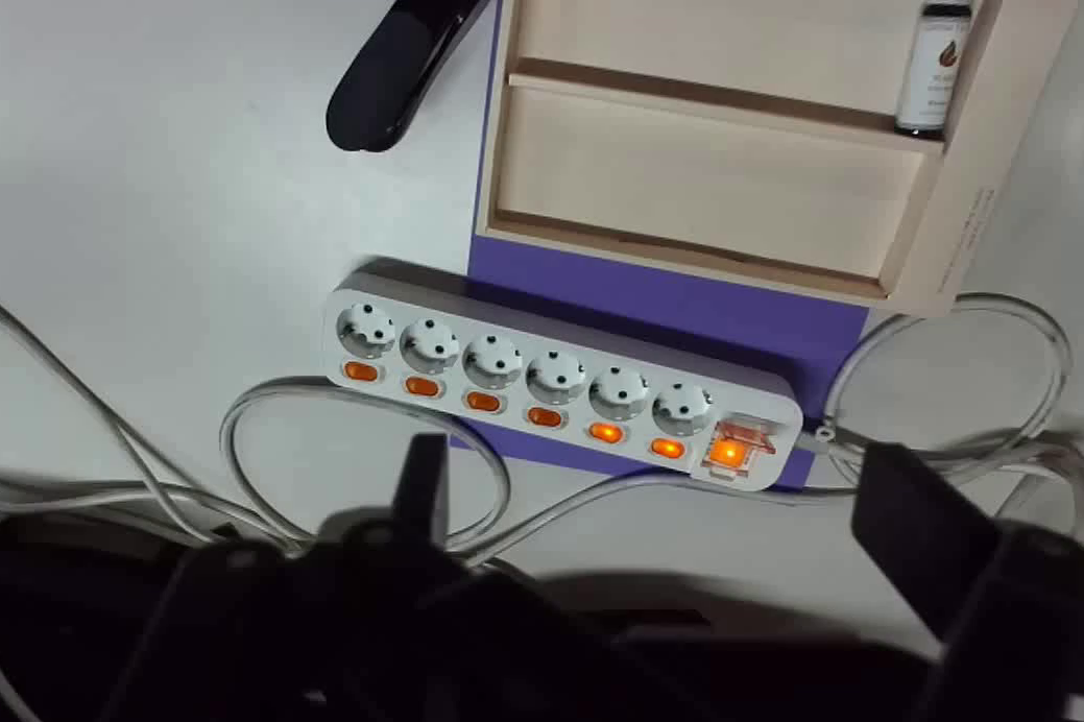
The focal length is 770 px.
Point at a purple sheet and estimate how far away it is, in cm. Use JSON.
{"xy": [634, 295], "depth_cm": 50.2}
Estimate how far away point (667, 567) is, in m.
0.600
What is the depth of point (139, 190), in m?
0.507
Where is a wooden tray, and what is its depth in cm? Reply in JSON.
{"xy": [697, 184], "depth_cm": 45.9}
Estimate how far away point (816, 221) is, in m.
0.462
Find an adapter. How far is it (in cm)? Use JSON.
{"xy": [563, 378], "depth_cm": 51.0}
